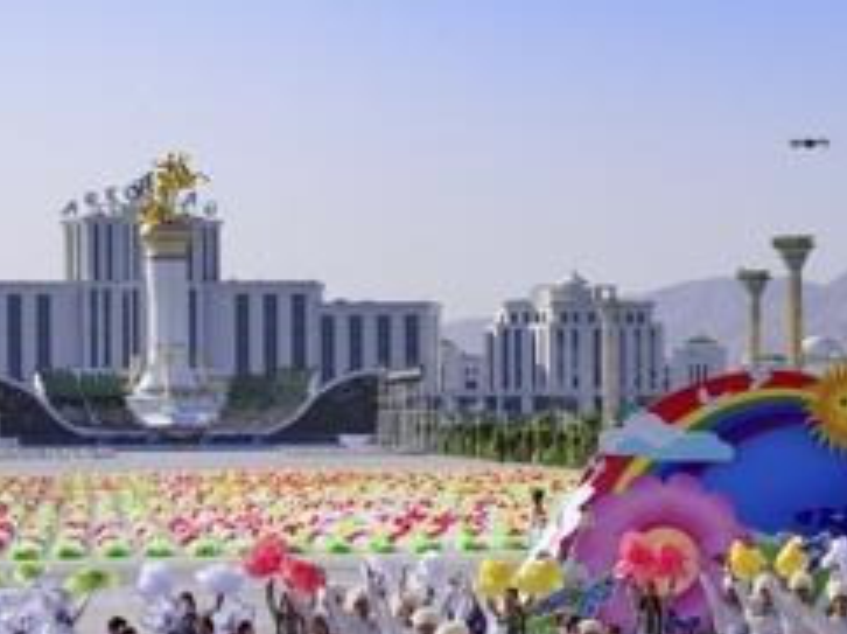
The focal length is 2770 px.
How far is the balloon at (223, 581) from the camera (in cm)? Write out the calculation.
Opposite edges: (194, 578), (245, 578)
True span ~ 33.9 cm
Apparent span = 245 - 194 = 51 px
Depth = focal length * true span / apparent span = 2770 * 33.9 / 51 = 1841.2 cm
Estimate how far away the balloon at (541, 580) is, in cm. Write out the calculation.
Opposite edges: (512, 577), (563, 577)
True span ~ 33.3 cm
Apparent span = 563 - 512 = 51 px
Depth = focal length * true span / apparent span = 2770 * 33.3 / 51 = 1808.6 cm
